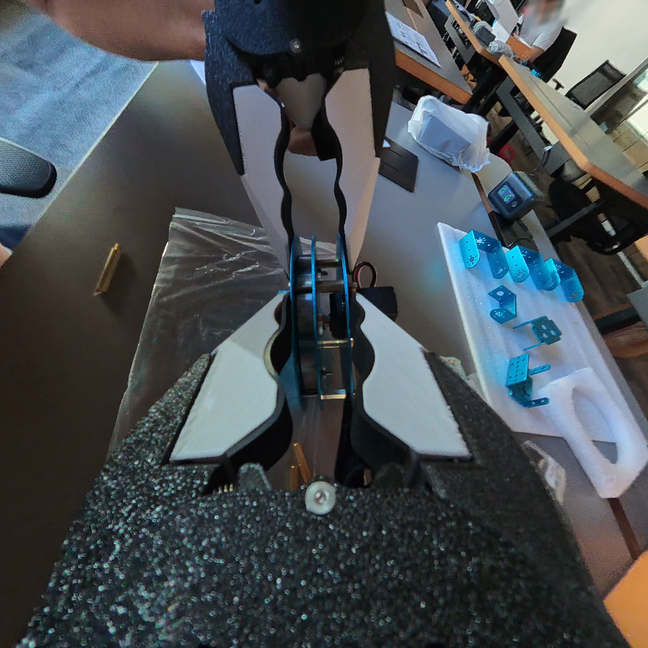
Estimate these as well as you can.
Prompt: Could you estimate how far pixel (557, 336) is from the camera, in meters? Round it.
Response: It's 0.36 meters away.

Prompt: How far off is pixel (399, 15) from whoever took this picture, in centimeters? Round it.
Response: The depth is 107 centimeters.

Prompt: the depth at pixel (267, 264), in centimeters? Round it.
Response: It's roughly 28 centimeters from the lens.

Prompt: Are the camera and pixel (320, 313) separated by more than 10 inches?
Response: Nope

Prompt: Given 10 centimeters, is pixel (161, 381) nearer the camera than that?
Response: Nope

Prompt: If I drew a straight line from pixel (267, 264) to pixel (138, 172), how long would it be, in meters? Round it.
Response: Somewhere around 0.15 meters.

